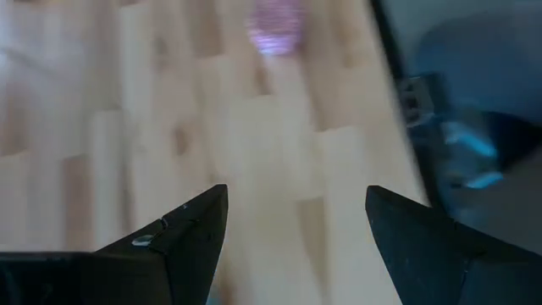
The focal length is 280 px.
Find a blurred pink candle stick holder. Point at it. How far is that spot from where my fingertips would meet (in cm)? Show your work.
Where the fingertips would meet: pixel (298, 203), depth: about 11.0 cm
Blurred pink candle stick holder: pixel (277, 20), depth: about 32.4 cm
Ahead = object depth - fingertip depth = 32.4 - 11.0 = 21.4 cm
Right of the fingertips: about -0.5 cm
Down from the fingertips: about -17.9 cm
Straight-line distance = sqrt(ahead^2 + right^2 + down^2) = sqrt(21.4^2 + (-0.5)^2 + (-17.9)^2) = 27.9 cm
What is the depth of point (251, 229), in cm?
31.8
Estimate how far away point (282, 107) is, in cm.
34.4
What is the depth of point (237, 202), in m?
0.324
